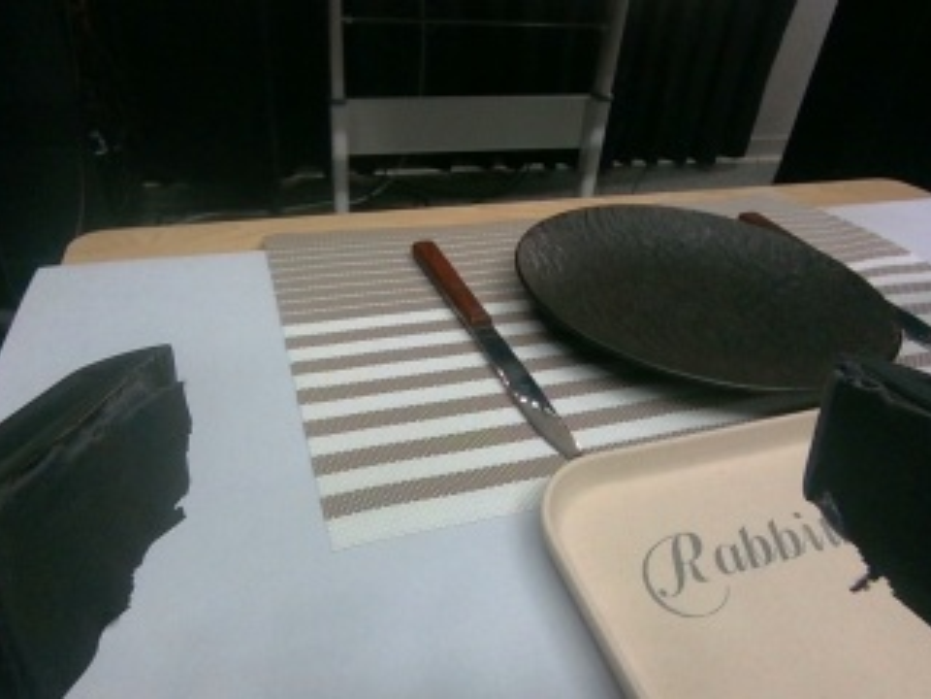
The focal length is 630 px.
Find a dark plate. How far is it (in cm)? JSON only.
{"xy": [682, 286], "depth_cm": 38.2}
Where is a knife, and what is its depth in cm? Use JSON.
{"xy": [525, 391], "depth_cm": 30.1}
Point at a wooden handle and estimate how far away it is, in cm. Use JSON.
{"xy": [429, 257], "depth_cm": 39.5}
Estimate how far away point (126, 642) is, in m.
0.194
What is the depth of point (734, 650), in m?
0.199
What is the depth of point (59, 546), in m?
0.066
